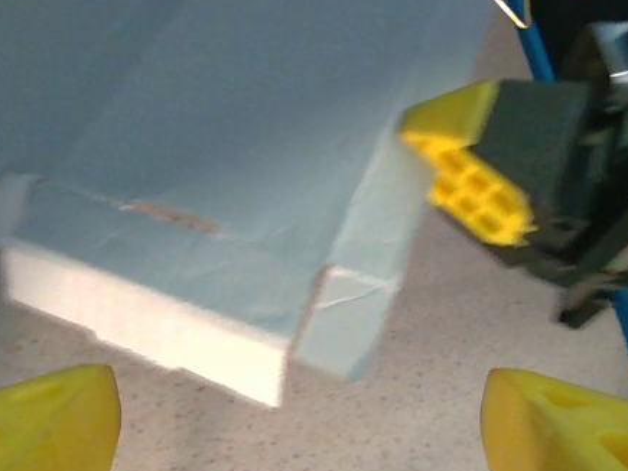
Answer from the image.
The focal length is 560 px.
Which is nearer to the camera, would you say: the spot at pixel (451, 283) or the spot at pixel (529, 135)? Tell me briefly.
The spot at pixel (529, 135) is nearer the lens.
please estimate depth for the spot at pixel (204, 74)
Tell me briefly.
I'd say 27.3 cm.
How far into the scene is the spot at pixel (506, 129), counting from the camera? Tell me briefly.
Its depth is about 20.4 cm.
